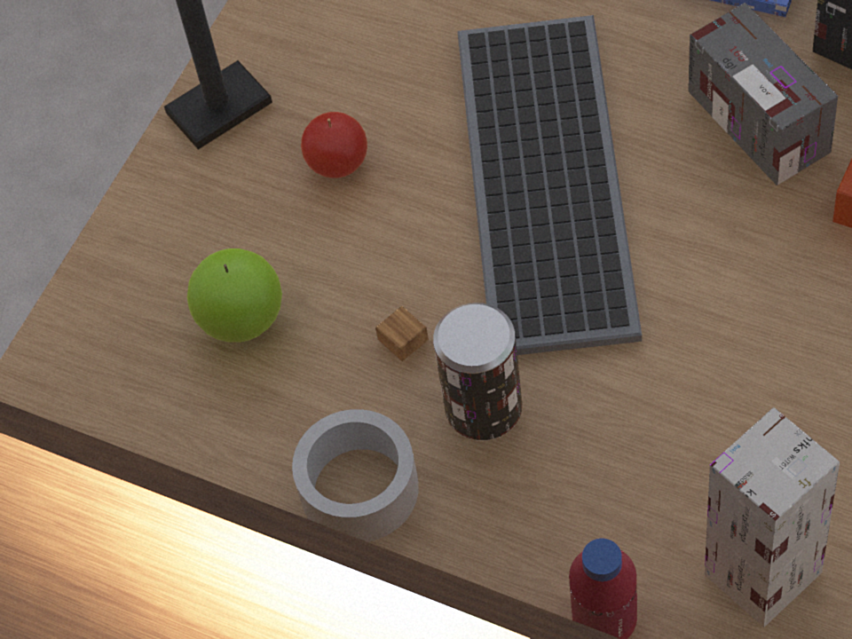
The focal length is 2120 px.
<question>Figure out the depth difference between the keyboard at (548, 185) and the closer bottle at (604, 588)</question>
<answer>It's 0.30 meters deeper.</answer>
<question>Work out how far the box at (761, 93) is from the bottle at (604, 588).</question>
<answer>Just about 0.49 meters.</answer>
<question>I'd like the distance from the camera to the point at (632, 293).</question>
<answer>Looks like 1.84 meters.</answer>
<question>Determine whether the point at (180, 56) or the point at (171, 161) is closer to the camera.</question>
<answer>The point at (171, 161) is closer to the camera.</answer>
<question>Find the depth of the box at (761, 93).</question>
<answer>1.85 meters from the camera.</answer>
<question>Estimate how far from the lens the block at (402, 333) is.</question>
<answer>1.83 meters or so.</answer>
